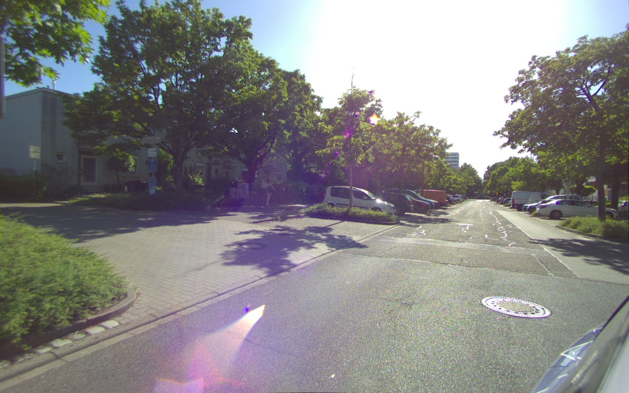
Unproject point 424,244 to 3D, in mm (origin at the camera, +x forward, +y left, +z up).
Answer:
(8886, -3122, -1373)

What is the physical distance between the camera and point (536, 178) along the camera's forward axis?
44.5m

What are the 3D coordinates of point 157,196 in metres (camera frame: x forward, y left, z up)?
(15.02, 7.07, -0.14)

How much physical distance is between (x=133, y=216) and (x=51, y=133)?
13.5 m

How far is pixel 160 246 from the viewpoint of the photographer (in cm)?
728

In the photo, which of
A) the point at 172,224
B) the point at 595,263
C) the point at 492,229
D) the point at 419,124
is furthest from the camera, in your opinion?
the point at 419,124

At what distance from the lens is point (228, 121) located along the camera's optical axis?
18.3m

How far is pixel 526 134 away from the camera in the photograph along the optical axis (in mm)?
15517

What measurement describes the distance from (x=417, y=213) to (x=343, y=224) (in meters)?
11.2

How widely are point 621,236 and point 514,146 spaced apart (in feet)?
21.1

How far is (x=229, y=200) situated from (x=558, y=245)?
15.1 m

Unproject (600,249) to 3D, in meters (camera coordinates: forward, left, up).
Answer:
(9.01, -8.03, -1.51)

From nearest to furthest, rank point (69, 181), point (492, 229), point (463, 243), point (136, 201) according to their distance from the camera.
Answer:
point (463, 243), point (492, 229), point (136, 201), point (69, 181)

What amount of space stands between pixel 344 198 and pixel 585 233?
10.6 m

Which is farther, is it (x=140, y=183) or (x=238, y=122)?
(x=140, y=183)

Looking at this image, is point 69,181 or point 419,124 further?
point 419,124

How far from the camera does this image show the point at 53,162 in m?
20.3

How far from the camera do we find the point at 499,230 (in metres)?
13.1

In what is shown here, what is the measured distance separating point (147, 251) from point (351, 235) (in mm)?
5946

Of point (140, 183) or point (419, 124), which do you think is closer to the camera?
point (140, 183)

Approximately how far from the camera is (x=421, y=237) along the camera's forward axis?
34.1 ft

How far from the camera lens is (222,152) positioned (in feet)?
92.5

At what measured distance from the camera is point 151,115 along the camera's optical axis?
18.1 metres
